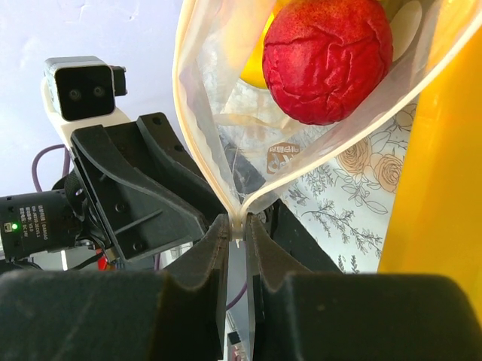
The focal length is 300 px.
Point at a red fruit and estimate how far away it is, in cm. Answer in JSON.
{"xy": [327, 56], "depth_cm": 13.1}
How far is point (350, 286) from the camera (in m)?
0.03
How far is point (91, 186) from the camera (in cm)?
20.4
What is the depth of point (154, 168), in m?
0.21
